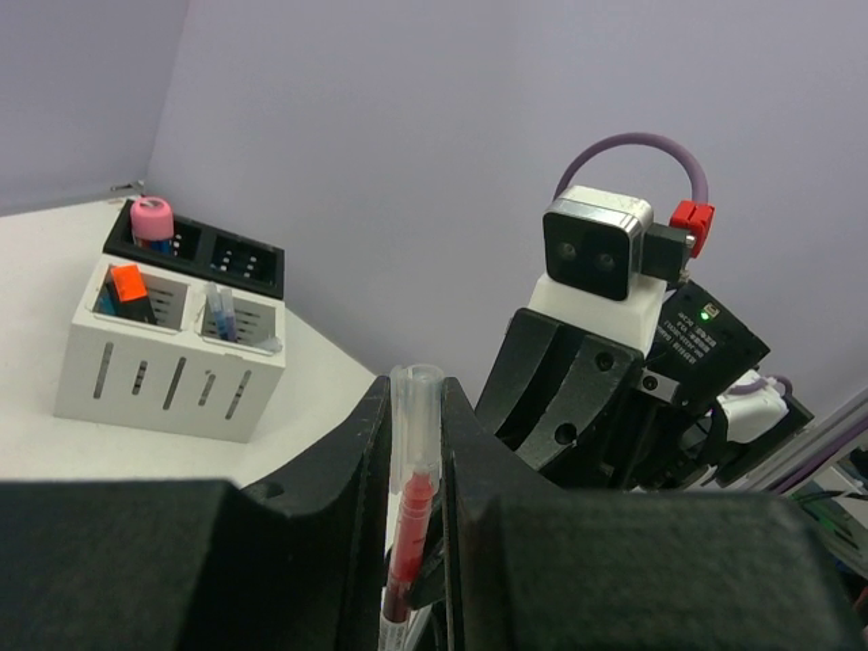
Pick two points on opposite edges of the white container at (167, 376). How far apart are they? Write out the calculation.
Real span ~ 16.2 cm
Edges: (161, 430), (191, 278)
Span in pixels = sqrt((191 - 161)**2 + (430 - 278)**2) = 155 px
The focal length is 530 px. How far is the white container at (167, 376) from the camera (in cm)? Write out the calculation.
Depth = focal length * real span / span in pixels = 530 * 16.2 / 155 = 55.4 cm
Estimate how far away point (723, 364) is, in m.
0.268
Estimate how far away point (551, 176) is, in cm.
66.2
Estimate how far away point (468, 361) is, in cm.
79.3
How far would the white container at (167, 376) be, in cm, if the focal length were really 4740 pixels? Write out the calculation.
Depth = focal length * real span / span in pixels = 4740 * 16.2 / 155 = 495.4 cm
